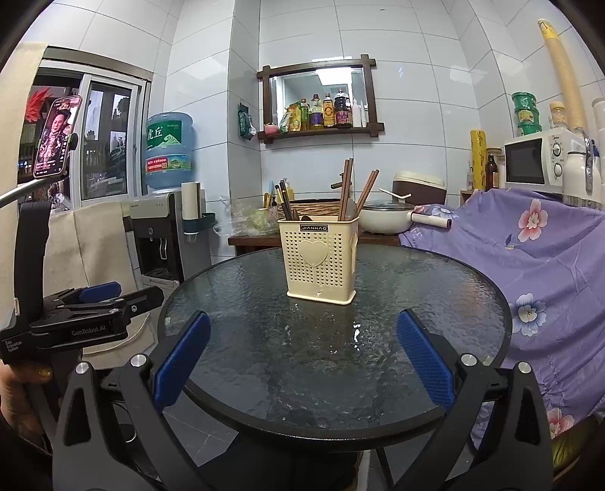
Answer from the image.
Find the distance between the surface at 220,81 and the camera. -> 0.974 m.
Need depth of the surface at 447,367 from the camera. -> 0.066 m.
Is the surface at 270,139 set back farther from the camera than the surface at 126,135? Return a boolean. -> True
how far is it the surface at 447,367 to the surface at 391,361 -> 0.227 m.
I want to know how far the surface at 231,234 is from the camera. -> 1.120 m.
Does the surface at 391,361 or the surface at 441,169 sit farther from the camera? -> The surface at 441,169.
Compute the norm of the vector from the surface at 220,81 to the surface at 231,234. -> 0.853 m.
